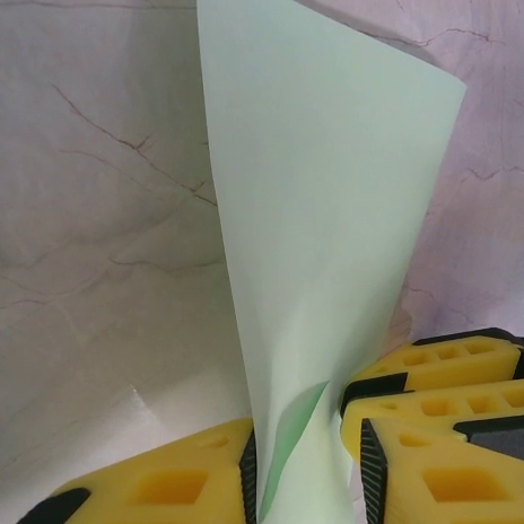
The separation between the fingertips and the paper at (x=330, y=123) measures 7.6 centimeters.
